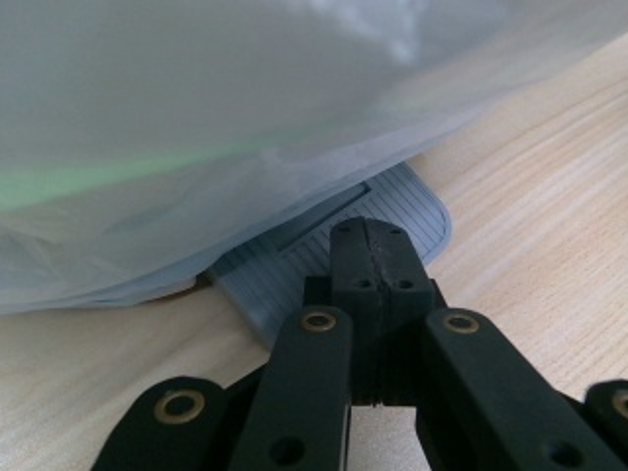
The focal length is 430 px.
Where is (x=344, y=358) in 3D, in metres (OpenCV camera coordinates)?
(0.005, 0.018, 0.063)

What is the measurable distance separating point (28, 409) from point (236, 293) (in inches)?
2.16

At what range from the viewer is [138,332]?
0.115m

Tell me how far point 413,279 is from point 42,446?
3.62 inches

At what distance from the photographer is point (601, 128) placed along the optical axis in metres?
0.177

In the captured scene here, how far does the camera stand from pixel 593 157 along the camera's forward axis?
0.166 m

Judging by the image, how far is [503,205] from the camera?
14.9 cm

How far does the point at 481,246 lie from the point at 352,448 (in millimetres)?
76

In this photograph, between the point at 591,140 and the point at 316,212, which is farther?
the point at 591,140

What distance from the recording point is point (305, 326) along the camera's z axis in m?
0.071

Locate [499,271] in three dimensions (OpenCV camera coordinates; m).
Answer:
(0.059, 0.012, 0.134)

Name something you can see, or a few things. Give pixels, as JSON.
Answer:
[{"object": "pedal", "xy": [326, 258]}]

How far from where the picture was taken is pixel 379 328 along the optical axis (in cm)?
7.8

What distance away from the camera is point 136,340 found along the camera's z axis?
0.113 meters

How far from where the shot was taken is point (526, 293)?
0.131 m

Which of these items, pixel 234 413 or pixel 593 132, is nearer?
pixel 234 413

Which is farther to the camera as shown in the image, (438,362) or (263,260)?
(263,260)

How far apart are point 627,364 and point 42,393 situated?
0.159 m
